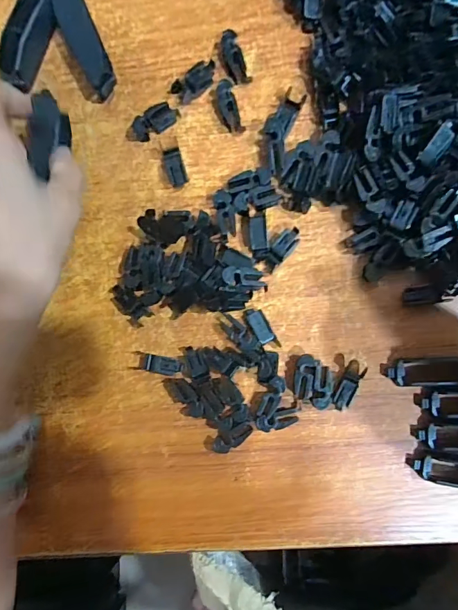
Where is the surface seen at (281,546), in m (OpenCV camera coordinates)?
(0.033, 0.152, 0.241)

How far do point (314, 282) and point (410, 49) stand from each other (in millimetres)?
130

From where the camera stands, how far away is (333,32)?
275mm

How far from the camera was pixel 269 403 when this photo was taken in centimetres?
24.8

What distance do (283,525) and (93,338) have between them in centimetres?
17.0

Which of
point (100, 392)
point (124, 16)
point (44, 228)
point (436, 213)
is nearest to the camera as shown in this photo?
point (44, 228)

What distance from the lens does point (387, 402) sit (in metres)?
0.251

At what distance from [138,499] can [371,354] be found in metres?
0.174

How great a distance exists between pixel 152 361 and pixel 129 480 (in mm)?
80

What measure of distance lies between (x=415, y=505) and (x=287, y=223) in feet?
0.627

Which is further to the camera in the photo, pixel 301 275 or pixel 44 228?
pixel 301 275

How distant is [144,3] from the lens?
0.305 meters

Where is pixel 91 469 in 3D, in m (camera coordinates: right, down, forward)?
(-0.091, 0.109, 0.264)

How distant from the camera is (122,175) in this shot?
0.949 feet

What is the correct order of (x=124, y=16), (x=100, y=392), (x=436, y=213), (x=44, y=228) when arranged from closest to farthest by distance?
(x=44, y=228), (x=436, y=213), (x=100, y=392), (x=124, y=16)

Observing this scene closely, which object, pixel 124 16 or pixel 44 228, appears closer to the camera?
pixel 44 228

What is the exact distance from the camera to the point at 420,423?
24.4 cm

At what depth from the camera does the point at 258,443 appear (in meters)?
0.254

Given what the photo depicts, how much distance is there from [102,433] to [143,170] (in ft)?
0.558

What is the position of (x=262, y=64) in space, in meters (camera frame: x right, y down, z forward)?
(0.021, -0.144, 0.288)

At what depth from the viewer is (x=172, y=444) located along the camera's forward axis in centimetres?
26.0

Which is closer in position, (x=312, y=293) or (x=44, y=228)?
(x=44, y=228)

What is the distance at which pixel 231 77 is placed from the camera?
0.286 meters
